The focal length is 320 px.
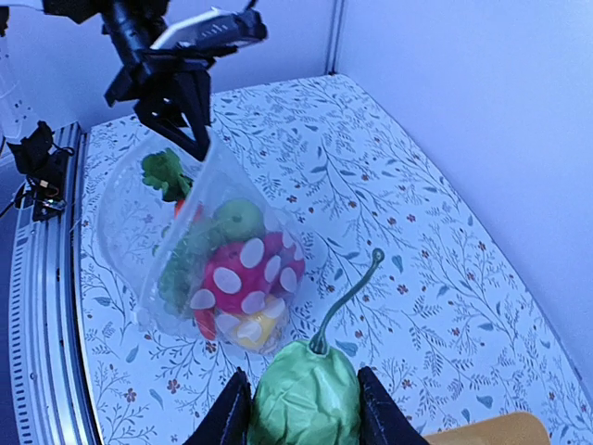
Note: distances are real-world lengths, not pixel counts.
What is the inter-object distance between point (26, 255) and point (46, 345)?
0.19 meters

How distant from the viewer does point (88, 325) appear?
0.38 meters

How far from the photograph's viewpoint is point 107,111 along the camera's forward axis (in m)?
0.69

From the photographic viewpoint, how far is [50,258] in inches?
17.00

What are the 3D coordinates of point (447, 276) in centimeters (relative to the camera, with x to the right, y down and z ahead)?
(24.1, 9.1, 46.7)

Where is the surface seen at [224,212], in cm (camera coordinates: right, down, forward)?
(-6.3, -0.6, 26.6)

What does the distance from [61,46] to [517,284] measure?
1063 millimetres

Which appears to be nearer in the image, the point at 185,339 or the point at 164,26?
the point at 164,26

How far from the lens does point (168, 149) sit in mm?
303

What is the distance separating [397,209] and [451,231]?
110mm

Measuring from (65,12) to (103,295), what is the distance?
0.38 m

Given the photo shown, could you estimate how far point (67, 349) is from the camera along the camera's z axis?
34.8 cm

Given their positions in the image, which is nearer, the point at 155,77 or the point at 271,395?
the point at 271,395

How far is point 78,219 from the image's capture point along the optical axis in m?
0.49

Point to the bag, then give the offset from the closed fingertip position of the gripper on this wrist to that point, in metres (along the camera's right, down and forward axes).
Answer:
(218, 255), offset (-0.075, -0.020, 0.191)

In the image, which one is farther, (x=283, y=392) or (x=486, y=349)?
(x=486, y=349)

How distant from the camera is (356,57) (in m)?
0.76

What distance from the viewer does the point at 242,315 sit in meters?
0.32

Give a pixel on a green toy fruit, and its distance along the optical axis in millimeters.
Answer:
[306,400], 73 millimeters
